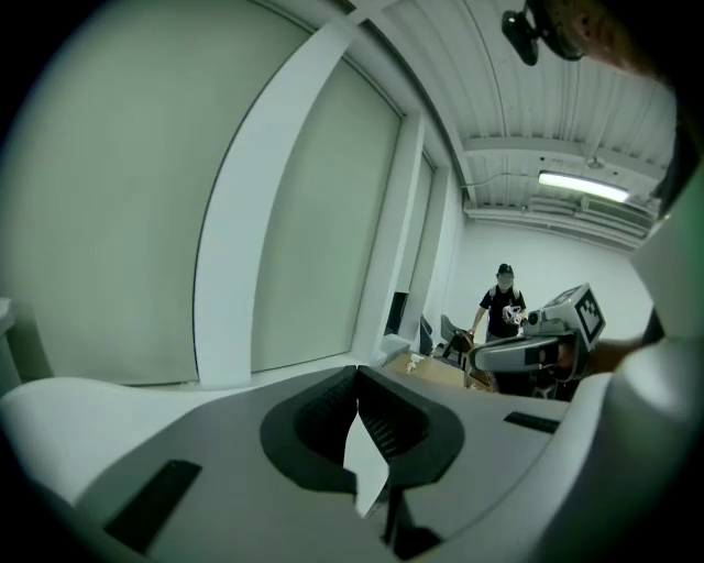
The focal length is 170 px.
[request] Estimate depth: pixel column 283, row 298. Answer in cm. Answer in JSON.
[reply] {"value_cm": 84.8}
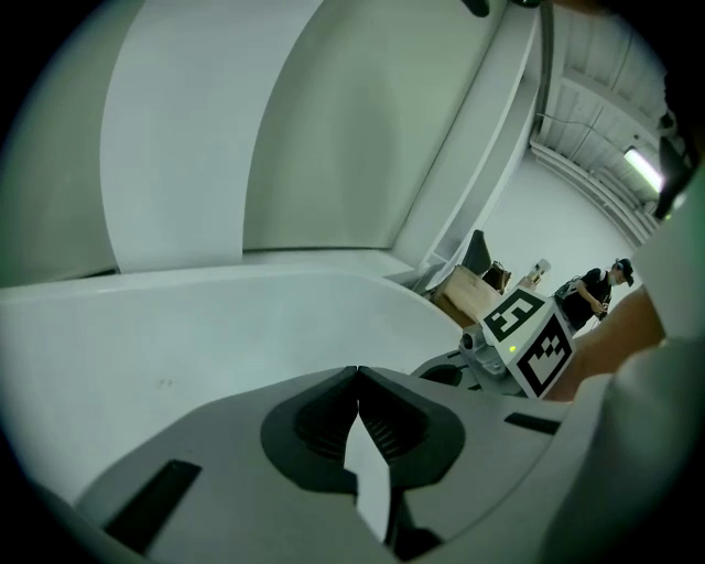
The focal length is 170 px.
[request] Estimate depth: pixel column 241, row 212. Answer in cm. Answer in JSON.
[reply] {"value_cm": 21.5}
